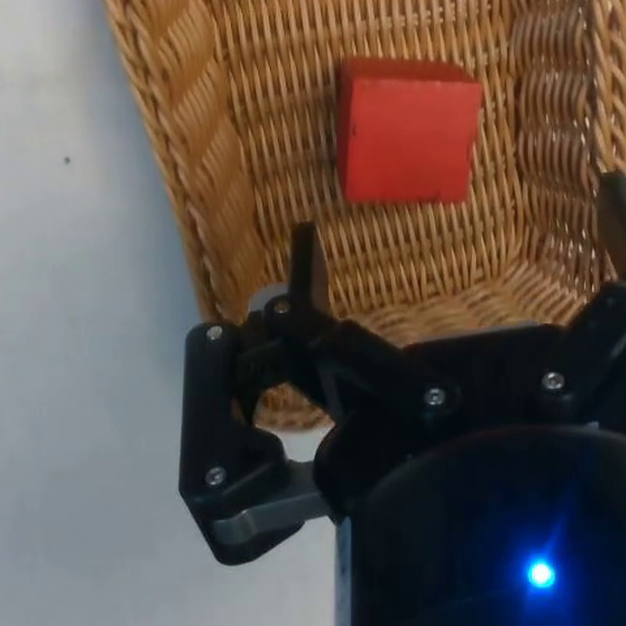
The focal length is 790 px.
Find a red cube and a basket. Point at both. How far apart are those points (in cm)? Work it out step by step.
Red cube: pixel (407, 129), depth ≈ 32.0 cm
Basket: pixel (234, 77), depth ≈ 35.1 cm
Gap in the image plane ≈ 8.1 cm
Depth gap = 35.1 - 32.0 = 3.1 cm
Straight-line distance = √(gap in the image plane² + depth gap²) = √(8.1² + 3.1²) = 8.7 cm
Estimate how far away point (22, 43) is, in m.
0.343
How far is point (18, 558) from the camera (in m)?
0.480
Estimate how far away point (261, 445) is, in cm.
15.1
